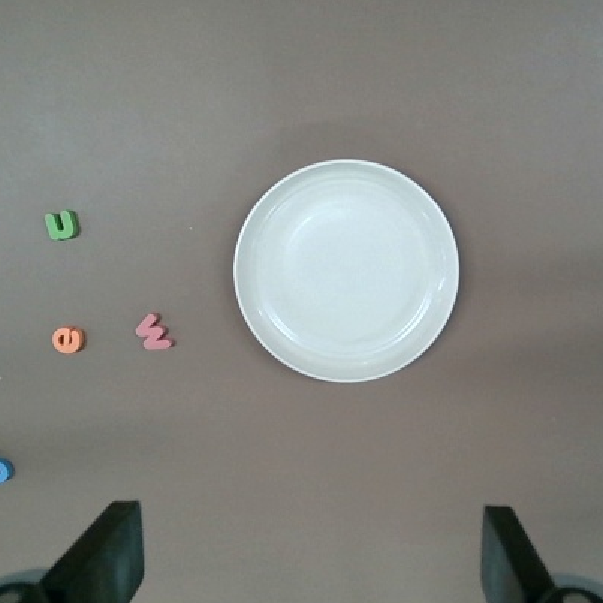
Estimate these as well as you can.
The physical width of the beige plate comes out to 20.0 centimeters.
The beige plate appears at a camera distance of 53.1 centimeters.
